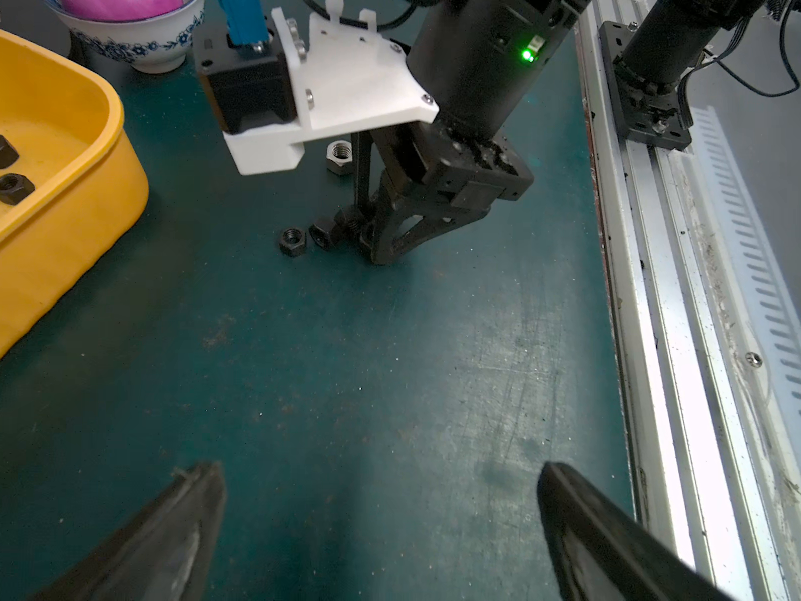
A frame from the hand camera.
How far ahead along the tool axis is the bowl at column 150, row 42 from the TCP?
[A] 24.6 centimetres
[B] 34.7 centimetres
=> [A] 24.6 centimetres
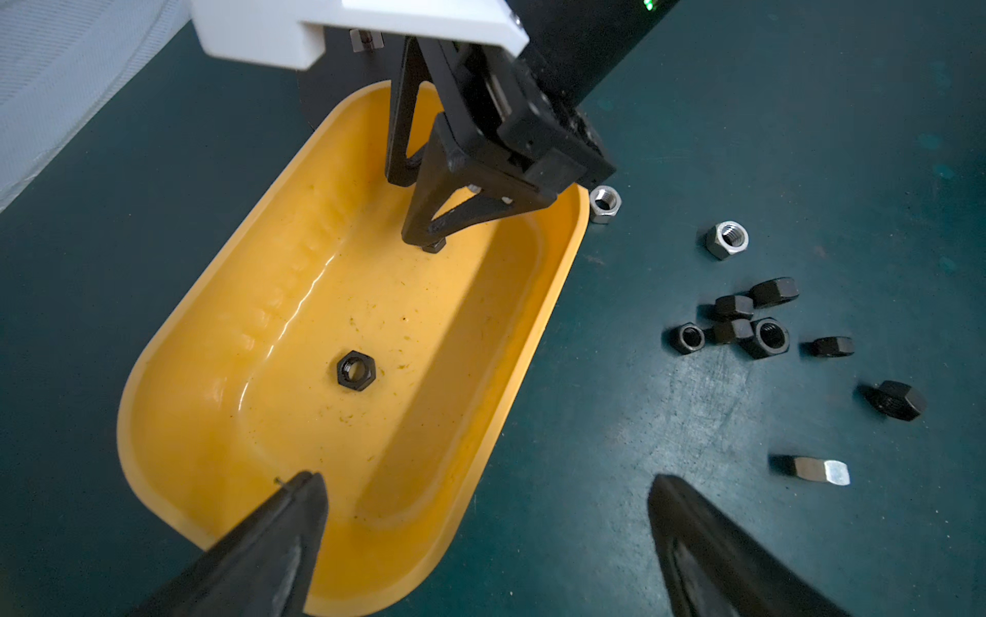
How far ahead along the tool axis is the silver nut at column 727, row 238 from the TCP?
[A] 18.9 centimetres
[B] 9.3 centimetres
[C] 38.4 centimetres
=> [A] 18.9 centimetres
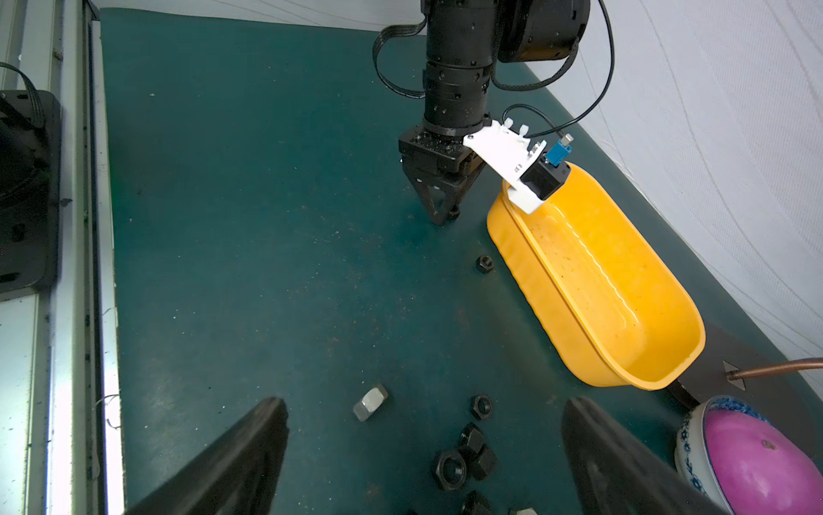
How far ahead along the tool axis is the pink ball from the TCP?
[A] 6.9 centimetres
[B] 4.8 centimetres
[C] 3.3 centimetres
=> [A] 6.9 centimetres
